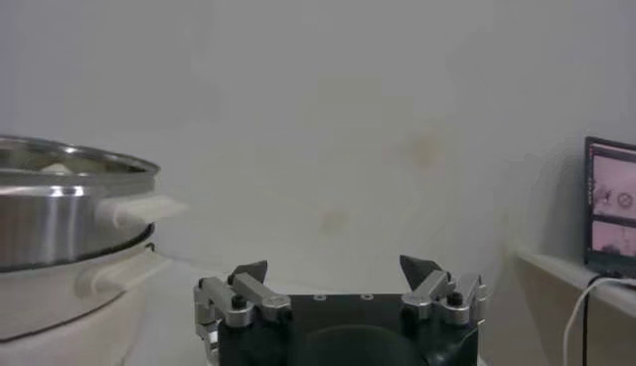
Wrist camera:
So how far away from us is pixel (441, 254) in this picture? About 699 mm
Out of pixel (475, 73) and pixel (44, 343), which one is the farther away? Pixel (475, 73)
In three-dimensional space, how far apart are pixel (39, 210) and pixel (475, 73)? About 727 mm
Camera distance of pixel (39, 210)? About 243 mm
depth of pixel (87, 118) About 663 mm
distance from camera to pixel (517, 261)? About 706 mm
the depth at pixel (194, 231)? About 676 mm
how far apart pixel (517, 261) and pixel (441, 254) About 169 mm
